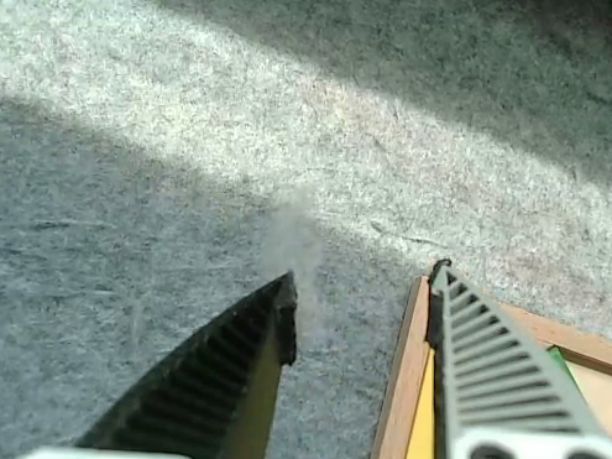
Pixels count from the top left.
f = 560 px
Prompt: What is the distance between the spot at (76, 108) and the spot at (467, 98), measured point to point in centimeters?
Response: Roughly 16.8 centimeters

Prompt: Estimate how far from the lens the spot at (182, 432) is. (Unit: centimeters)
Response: Roughly 8.7 centimeters

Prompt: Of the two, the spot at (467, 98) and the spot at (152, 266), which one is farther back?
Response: The spot at (467, 98)

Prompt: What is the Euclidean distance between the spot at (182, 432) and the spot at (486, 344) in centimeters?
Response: Roughly 5.4 centimeters

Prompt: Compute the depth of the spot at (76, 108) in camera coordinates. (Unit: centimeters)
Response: Roughly 21.6 centimeters

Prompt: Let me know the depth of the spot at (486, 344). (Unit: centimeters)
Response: Roughly 10.1 centimeters

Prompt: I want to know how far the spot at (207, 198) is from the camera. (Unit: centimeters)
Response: Roughly 21.8 centimeters

